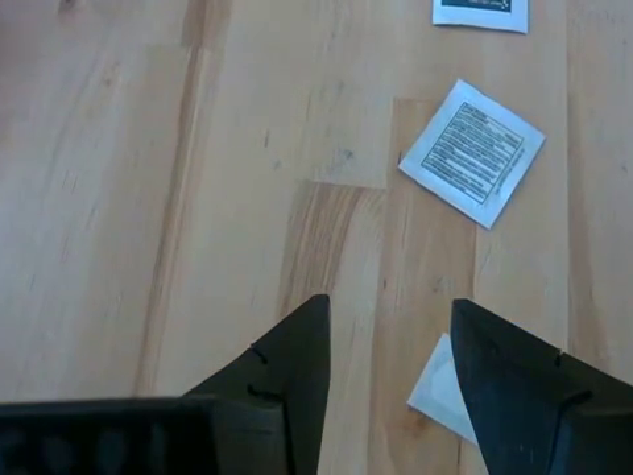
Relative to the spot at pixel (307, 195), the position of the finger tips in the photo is lower.
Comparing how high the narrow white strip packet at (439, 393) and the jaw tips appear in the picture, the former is lower.
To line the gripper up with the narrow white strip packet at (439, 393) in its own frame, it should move 1.0 inches to the right and 2.7 inches down.
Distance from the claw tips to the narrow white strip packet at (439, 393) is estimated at 3.5 inches.
